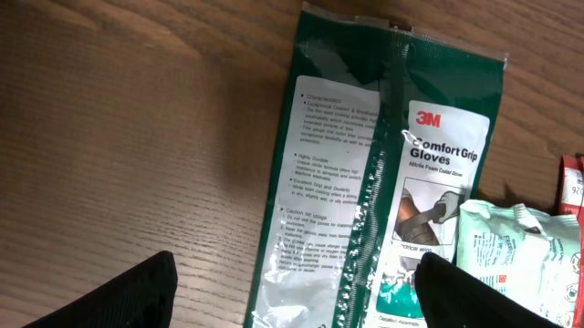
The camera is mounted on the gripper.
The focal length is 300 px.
(1) What lateral correction lines the TCP up with the red snack bag at 568,168? Use mm. Return JSON. Count right as positive.
Solution: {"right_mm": 192}
(2) tcp to the red snack bag at 568,168 along the approach axis, how far
Use mm. Return JSON.
Solution: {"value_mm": 112}
